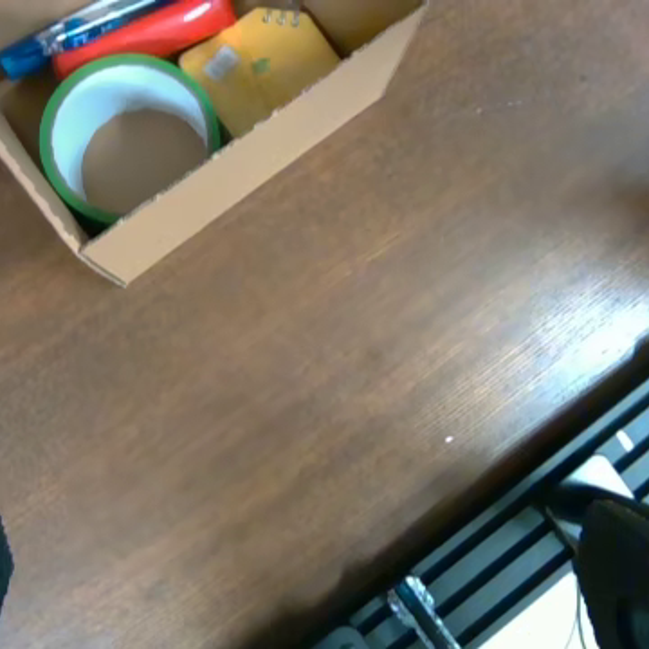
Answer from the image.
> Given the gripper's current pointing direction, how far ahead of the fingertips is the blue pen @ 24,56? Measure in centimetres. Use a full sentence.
To be level with the blue pen @ 24,56, the gripper must still advance 26.6 cm.
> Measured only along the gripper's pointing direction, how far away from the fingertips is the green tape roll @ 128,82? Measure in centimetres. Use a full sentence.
In the gripper's forward direction, the gap from the tips to the green tape roll @ 128,82 measures 26.7 cm.
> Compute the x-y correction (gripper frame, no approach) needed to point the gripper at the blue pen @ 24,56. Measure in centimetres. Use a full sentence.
The in-plane displacement from the gripper axis to the blue pen @ 24,56 amounts to 14.5 cm left and 6.5 cm up.
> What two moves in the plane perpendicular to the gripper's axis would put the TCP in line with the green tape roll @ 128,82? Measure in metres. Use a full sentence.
To center the green tape roll @ 128,82 on the tool axis, the gripper moves 0.092 m left and 0.052 m up.
